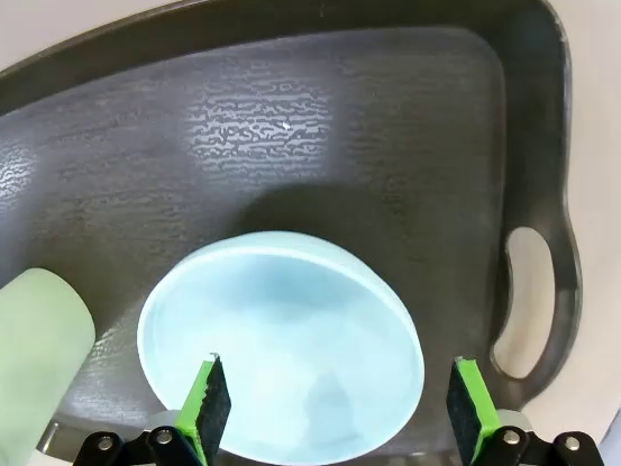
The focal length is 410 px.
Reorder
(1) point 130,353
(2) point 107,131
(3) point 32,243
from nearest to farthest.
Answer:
(2) point 107,131
(3) point 32,243
(1) point 130,353

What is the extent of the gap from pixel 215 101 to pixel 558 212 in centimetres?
14.7

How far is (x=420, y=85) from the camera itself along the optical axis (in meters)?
0.151

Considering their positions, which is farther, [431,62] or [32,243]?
[32,243]

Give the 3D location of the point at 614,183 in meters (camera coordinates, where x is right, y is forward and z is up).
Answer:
(0.147, 0.158, 0.026)

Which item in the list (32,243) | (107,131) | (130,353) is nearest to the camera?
(107,131)

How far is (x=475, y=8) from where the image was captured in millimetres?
126

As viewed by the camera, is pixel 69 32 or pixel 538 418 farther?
pixel 538 418

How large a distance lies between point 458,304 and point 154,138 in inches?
6.42

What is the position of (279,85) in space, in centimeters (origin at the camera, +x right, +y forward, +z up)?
(-1.3, 15.6, 5.9)

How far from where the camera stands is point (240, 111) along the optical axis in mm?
161

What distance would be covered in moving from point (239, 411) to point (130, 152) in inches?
5.08

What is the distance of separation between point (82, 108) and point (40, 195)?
2.28 inches

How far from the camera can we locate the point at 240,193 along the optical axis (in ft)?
0.579

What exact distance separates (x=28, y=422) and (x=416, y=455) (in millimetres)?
237

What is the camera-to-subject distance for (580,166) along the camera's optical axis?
0.158 meters

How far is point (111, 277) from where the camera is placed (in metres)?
0.203

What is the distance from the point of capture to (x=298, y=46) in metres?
0.149

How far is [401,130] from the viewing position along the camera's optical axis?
15.9 centimetres

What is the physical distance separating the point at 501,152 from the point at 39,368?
9.37 inches

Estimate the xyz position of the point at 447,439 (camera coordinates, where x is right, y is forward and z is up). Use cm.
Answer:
(9.0, 23.5, -13.6)

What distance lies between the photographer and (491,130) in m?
0.155

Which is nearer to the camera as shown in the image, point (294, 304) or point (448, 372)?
point (294, 304)
